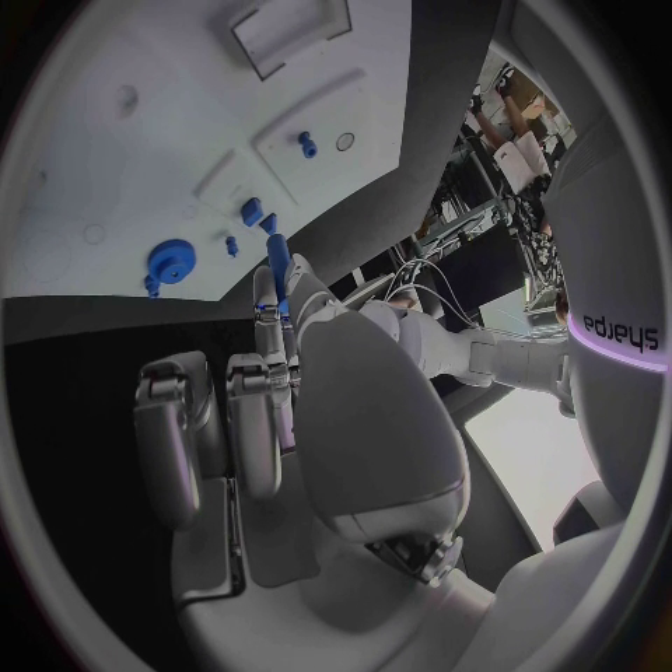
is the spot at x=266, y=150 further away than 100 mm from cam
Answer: Yes.
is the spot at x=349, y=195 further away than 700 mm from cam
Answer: No.
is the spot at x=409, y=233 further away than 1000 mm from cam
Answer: No.
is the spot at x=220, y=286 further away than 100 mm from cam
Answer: Yes.
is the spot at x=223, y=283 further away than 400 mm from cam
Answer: No.
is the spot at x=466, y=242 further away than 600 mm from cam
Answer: Yes.
